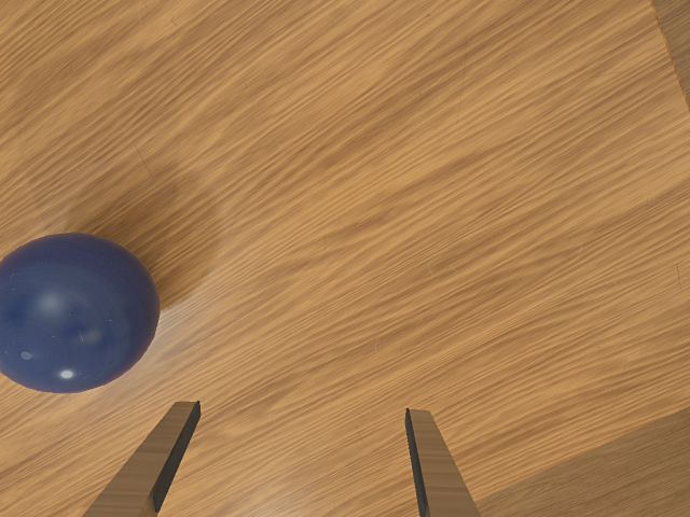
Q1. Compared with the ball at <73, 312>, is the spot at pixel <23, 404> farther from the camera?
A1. Yes.

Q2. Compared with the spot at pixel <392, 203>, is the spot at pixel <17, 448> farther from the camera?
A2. Yes.

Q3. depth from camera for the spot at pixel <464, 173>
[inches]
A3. 8.4 in.

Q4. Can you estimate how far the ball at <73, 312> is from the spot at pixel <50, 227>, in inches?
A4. 2.9 in.

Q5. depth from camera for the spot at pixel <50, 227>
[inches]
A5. 8.8 in.

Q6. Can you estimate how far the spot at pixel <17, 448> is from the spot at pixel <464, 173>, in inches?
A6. 11.2 in.

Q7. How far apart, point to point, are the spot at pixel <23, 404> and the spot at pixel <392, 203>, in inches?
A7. 8.9 in.

